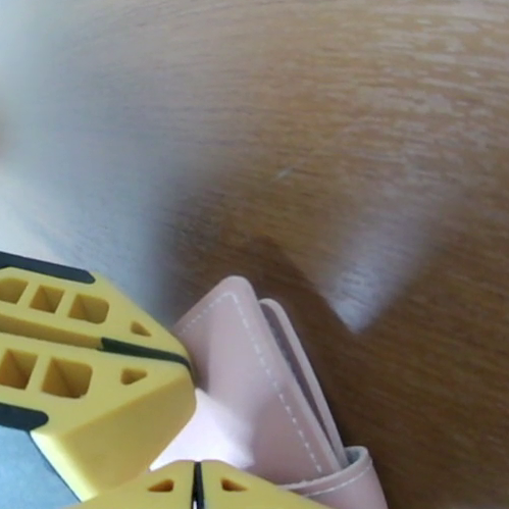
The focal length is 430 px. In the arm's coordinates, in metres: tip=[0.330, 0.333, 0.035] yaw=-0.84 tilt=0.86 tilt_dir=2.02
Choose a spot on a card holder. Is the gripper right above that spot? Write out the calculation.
Card holder: pixel (269, 379)
Spot straight below the gripper: (248, 448)
Error right in the image ≈ 0.004 m
Error up in the image ≈ 0.021 m
Image right, in the arm's axes = (cos(yaw), sin(yaw)) = (cos(-0.84), sin(-0.84)) = (0.667, -0.745)
Image up, in the arm's axes = (-sin(yaw), cos(yaw)) = (0.745, 0.667)
Move = error right · image right + error up · image up = 0.004 · (0.667, -0.745) + 0.021 · (0.745, 0.667) = (0.018, 0.011) m
Target = tip + move = (0.330, 0.333) + (0.018, 0.011) = (0.348, 0.344) m
Distance to move = √(0.018² + 0.011²) = 0.021 m
Lined up (within 0.02 m)? 0.021 ≥ 0.02, so no
